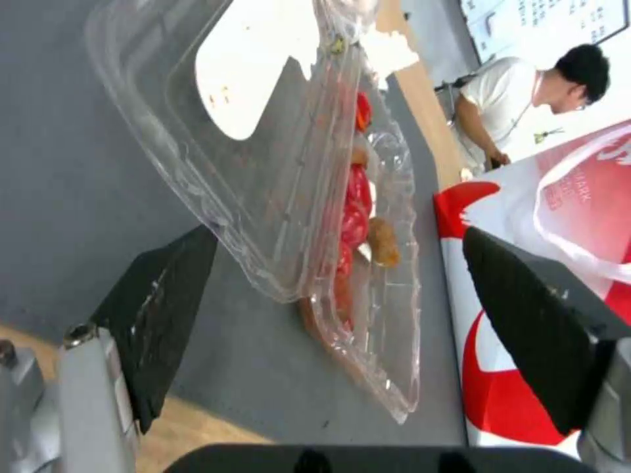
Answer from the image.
Q: I want to know how far the tray near (x=296, y=184) is from the camera. Give it in centimetres.
A: 18.6 cm
Q: Distance from camera to pixel (x=523, y=232): does it exceed 20 cm?
A: yes
Q: Between pixel (x=107, y=217) and pixel (x=449, y=391), which is further from where the shot was taken?
A: pixel (x=449, y=391)
Q: Less than 6 cm from the camera: is that where pixel (x=78, y=193) is?
A: no
Q: Is pixel (x=22, y=127) or is pixel (x=604, y=278) the farther one from the camera?
A: pixel (x=604, y=278)
Q: Need depth of pixel (x=194, y=96) from the camera. Give it in centimetres.
A: 14.3 cm
